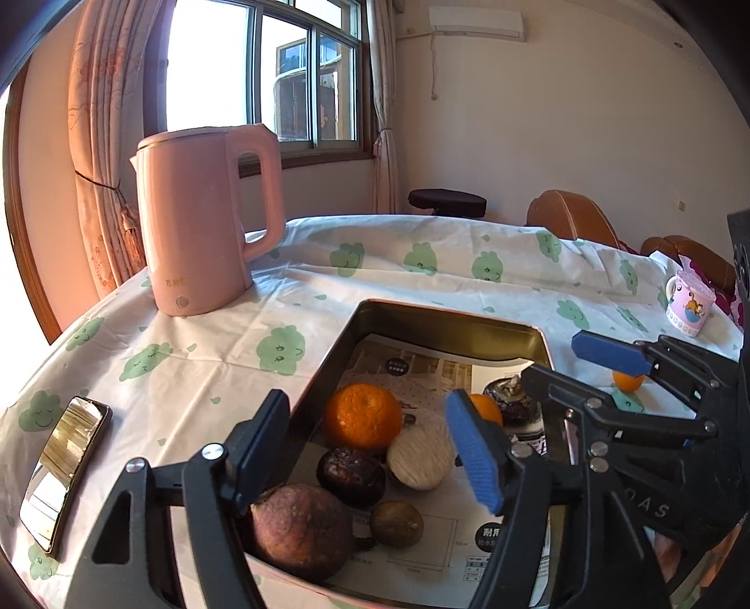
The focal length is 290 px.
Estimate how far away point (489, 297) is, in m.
0.323
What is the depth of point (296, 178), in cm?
139.1
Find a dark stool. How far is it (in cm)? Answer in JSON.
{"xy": [451, 204], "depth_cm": 182.9}
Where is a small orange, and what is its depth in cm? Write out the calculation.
Location: (363, 415)
Endpoints: (325, 408), (400, 424)
Size in the image = √((400 - 325)² + (424 - 408)²) = 77 px
Physical size ≈ 4.3 cm
Distance = focal length × physical size / size in the image = 290 × 4.3 / 77 = 16.2 cm
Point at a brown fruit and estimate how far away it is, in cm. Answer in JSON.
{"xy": [303, 533], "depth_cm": 8.4}
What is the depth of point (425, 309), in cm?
22.1
